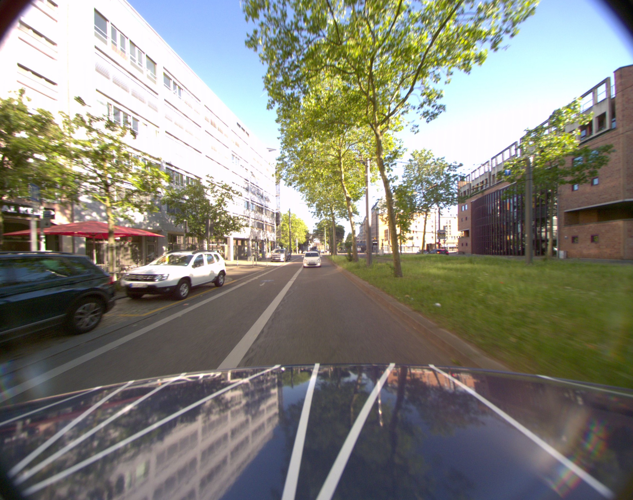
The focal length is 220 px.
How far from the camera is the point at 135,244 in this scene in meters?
22.6

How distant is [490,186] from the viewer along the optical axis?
47196 millimetres

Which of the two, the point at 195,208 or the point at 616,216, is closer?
the point at 195,208

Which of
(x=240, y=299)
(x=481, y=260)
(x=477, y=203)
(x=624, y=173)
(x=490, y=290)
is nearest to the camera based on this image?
(x=490, y=290)

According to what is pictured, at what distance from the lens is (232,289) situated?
1020 cm

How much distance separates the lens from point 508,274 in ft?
37.5

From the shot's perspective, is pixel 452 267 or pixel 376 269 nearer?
pixel 376 269

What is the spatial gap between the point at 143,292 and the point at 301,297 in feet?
15.5

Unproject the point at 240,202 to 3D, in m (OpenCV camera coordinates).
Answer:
(-12.86, -8.36, 37.16)

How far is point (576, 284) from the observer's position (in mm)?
8242

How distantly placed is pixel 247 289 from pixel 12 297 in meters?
6.70

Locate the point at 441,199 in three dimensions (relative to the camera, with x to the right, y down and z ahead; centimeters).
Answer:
(1602, -688, 2880)

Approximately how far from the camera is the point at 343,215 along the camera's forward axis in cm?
3908

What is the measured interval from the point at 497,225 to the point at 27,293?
51.4 meters

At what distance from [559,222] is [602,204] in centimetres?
559

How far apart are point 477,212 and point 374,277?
47766 millimetres

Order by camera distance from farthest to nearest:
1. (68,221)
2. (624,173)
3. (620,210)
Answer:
(620,210), (624,173), (68,221)

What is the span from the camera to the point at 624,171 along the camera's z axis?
22865mm

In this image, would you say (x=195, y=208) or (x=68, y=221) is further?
(x=195, y=208)

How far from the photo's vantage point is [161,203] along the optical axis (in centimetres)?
2060

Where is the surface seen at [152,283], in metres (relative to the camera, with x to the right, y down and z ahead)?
(-4.94, 0.93, 6.66)

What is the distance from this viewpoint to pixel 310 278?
1292cm

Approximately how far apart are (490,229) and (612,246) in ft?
57.9
